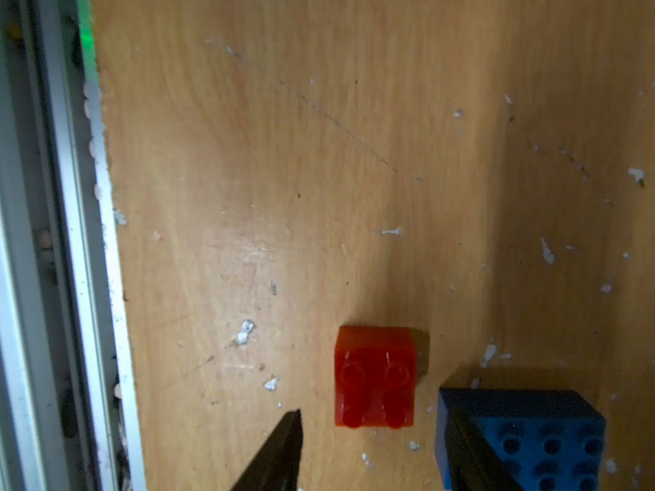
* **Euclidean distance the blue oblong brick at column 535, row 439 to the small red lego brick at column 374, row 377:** 7.0 centimeters
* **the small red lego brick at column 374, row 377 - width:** 3.1 centimeters
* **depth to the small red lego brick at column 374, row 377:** 11.5 centimeters
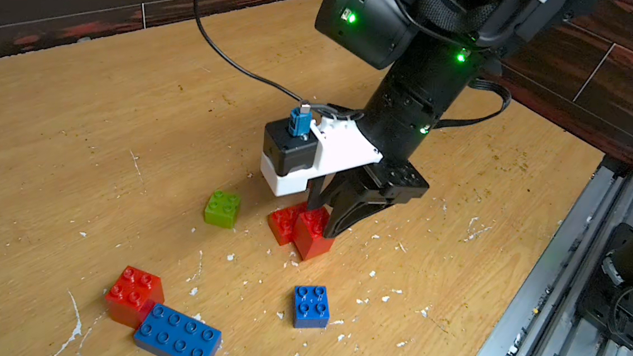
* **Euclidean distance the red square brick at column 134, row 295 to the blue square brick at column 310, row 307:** 15.3 centimeters
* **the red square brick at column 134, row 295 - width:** 3.6 centimeters
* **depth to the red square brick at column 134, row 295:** 30.9 centimeters
